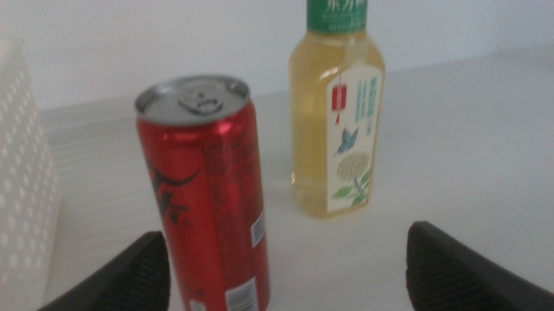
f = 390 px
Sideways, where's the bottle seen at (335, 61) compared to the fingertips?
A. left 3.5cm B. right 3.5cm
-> B
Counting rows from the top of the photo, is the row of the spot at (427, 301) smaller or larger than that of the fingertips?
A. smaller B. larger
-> B
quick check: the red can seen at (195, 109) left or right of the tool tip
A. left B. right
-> A
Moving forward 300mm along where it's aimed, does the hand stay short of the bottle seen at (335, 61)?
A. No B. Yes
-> A
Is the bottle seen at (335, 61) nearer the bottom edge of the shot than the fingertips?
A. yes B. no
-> B
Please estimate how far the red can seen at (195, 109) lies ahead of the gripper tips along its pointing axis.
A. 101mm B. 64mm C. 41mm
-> B
